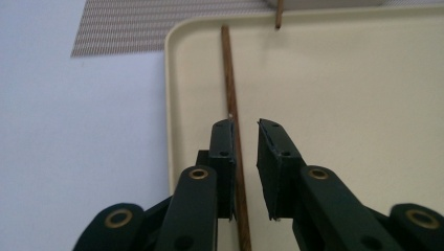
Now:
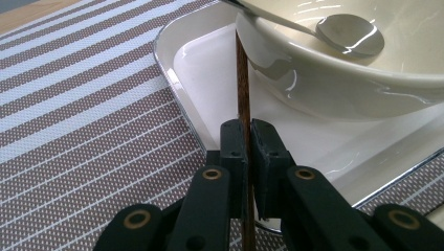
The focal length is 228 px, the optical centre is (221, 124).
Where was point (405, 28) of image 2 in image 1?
out of view
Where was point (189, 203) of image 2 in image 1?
on the gripper
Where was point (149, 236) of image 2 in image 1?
on the gripper
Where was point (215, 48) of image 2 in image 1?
out of view
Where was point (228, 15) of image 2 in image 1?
out of view
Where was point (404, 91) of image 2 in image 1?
out of view
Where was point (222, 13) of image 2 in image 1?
out of view
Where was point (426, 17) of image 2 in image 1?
out of view
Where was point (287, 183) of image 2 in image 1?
on the gripper
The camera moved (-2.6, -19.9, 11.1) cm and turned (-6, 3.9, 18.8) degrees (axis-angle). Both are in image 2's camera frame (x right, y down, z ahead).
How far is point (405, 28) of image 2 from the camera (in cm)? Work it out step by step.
Match in image 1: out of view, so can't triangulate
Depth by eye ~ 13.0 cm
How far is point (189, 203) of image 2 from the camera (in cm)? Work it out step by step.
Match in image 1: it moves with the camera, so can't triangulate
Depth by eye ~ 5.6 cm
